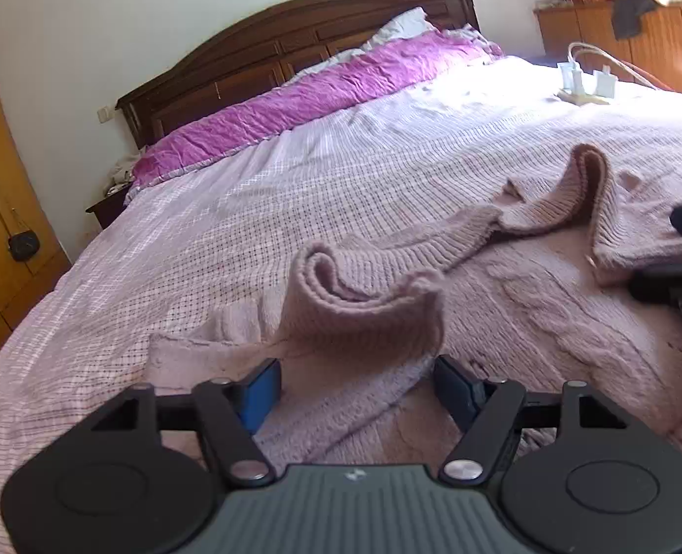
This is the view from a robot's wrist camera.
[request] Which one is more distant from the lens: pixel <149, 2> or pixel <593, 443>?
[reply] pixel <149, 2>
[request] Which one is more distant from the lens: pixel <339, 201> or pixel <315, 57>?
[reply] pixel <315, 57>
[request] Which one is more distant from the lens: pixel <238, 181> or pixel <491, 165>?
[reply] pixel <238, 181>
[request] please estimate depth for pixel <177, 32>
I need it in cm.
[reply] about 158.8 centimeters
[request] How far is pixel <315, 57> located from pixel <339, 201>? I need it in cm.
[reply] about 169.2 centimeters
